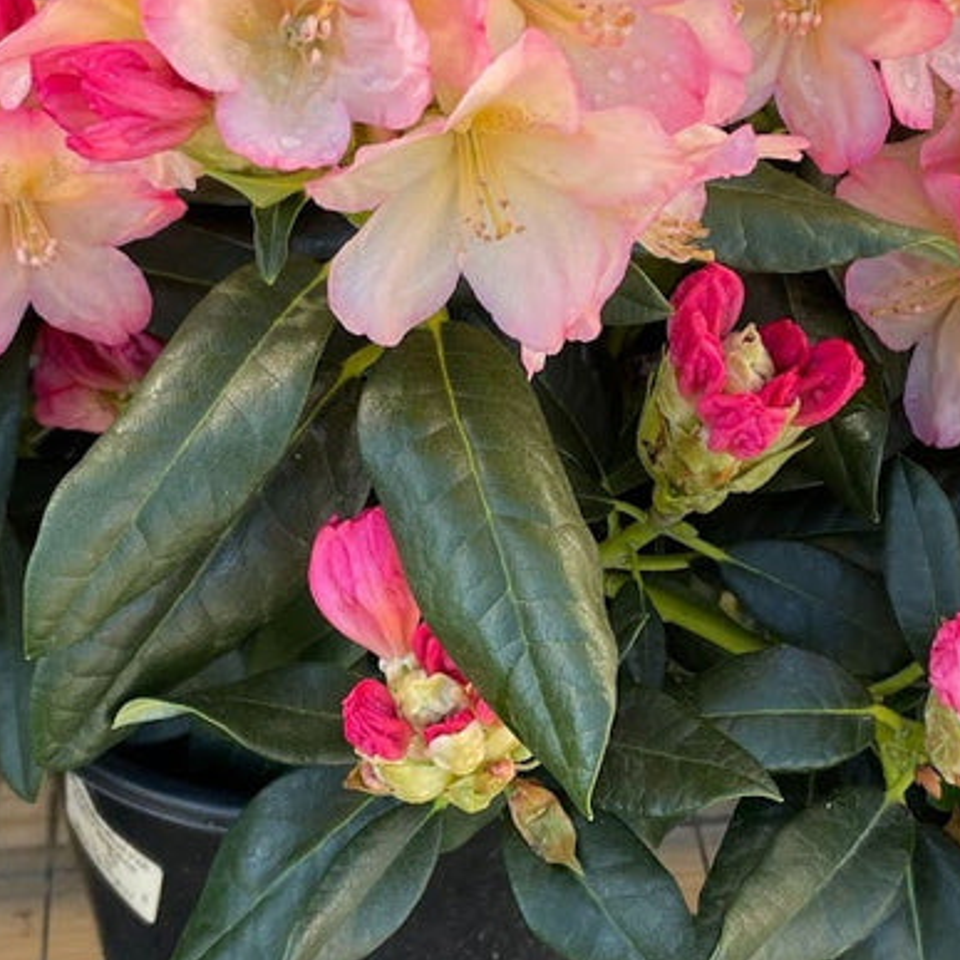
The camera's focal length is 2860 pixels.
Input: How long is the dark green leaf near (164, 492) in actual size?
Output: 17.3 centimetres
Input: Next: the plant label near (115, 854) or the dark green leaf near (164, 492), which is closer to the camera?
Output: the dark green leaf
Input: How distant is the dark green leaf near (164, 492) from the plant label near (115, 854)?
Output: 39.3 centimetres
